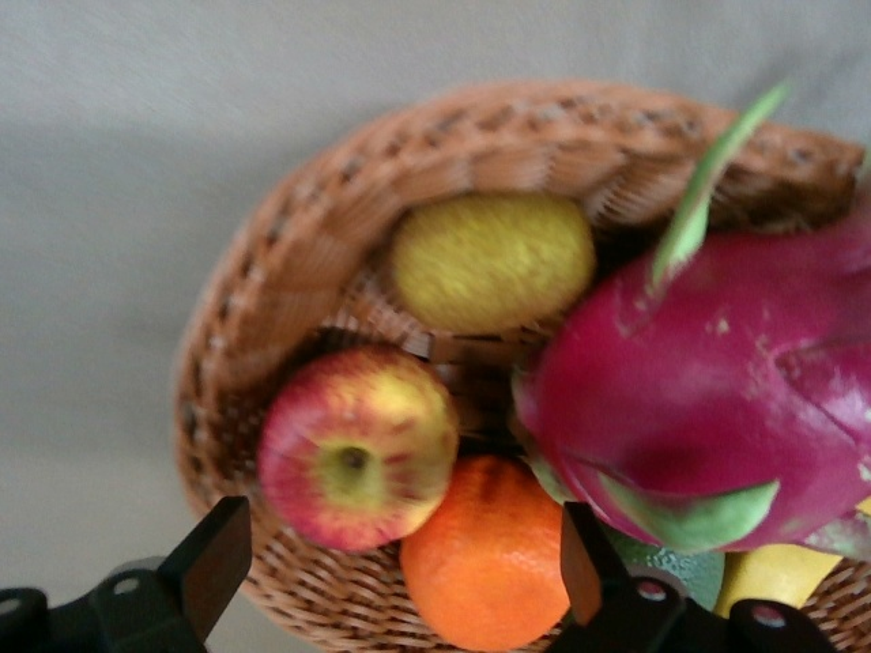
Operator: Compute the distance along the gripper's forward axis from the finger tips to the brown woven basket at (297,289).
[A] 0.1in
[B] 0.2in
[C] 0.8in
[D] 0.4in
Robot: [C] 0.8in
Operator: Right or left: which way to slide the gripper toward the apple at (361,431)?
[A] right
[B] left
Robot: [B] left
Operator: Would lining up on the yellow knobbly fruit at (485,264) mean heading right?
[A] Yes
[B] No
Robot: [A] Yes
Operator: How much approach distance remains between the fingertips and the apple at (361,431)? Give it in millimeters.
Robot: 8mm
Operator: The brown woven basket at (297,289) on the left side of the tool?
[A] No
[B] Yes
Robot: [B] Yes
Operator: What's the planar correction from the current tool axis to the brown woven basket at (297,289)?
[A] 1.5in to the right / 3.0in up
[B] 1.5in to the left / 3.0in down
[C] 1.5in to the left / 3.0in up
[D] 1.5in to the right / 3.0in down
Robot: [C] 1.5in to the left / 3.0in up
